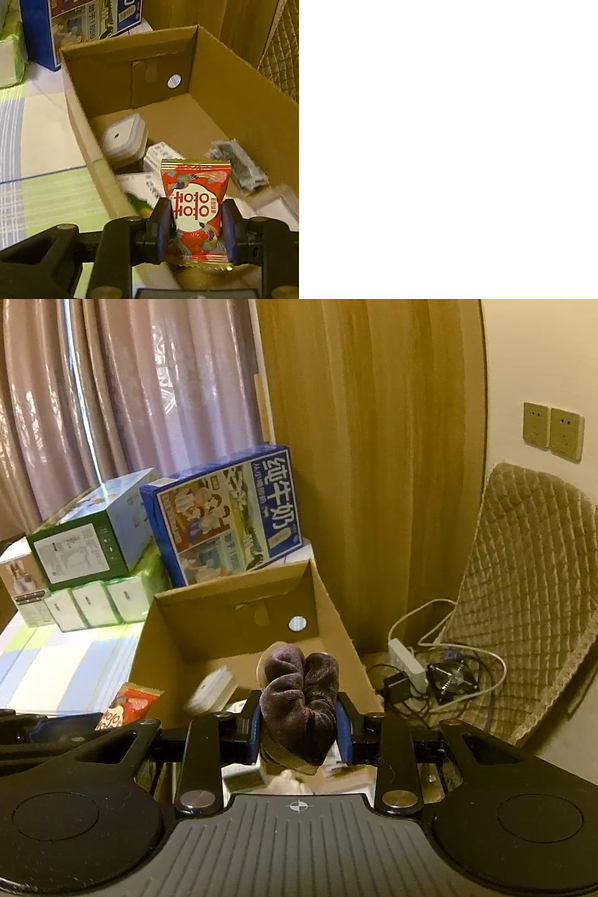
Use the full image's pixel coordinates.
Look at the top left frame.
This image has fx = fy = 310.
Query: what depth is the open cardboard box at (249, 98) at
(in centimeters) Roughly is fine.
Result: Around 38 cm.
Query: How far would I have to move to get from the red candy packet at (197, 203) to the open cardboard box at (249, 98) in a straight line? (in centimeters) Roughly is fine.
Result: The distance is about 27 cm.
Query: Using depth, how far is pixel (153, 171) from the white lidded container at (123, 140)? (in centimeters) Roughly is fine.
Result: Around 5 cm, point to point.
